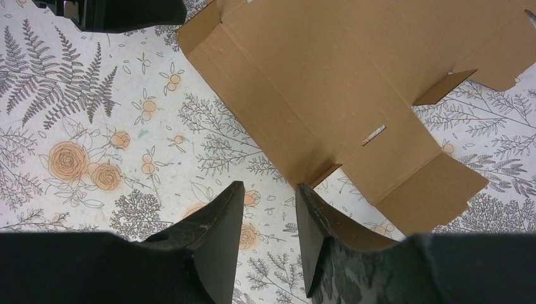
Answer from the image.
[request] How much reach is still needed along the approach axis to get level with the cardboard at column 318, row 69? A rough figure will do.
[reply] ~15 centimeters.
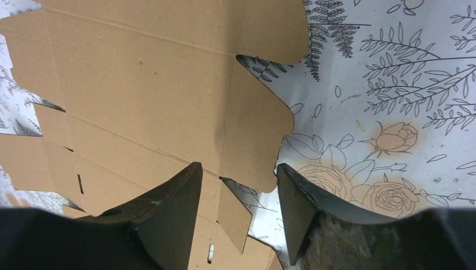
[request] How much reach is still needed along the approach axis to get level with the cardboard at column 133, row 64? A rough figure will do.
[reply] ~7 centimeters.
